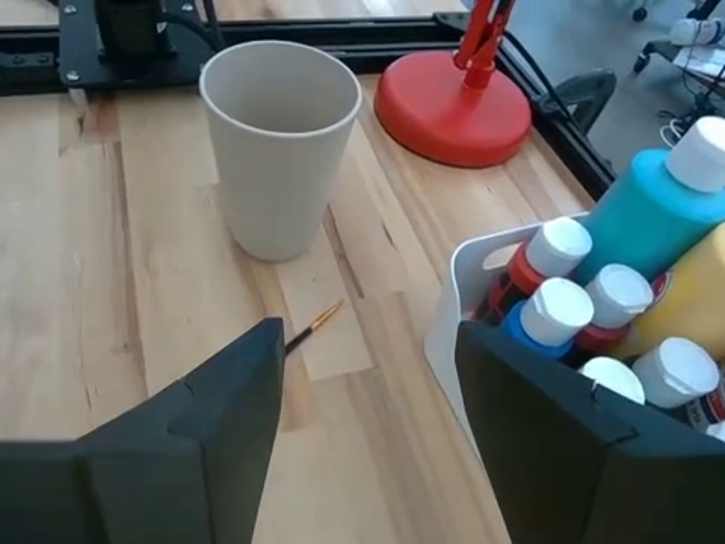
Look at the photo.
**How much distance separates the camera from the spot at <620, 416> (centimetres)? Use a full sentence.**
Looking through the camera, the spot at <620, 416> is about 6.5 cm away.

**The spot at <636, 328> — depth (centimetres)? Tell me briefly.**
The spot at <636, 328> sits 25.5 cm from the camera.

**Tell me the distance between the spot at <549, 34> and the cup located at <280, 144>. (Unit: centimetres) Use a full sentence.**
Taking depth into account, the spot at <549, 34> and the cup located at <280, 144> are 271.5 cm apart.

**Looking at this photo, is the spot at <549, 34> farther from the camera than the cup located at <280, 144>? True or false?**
True

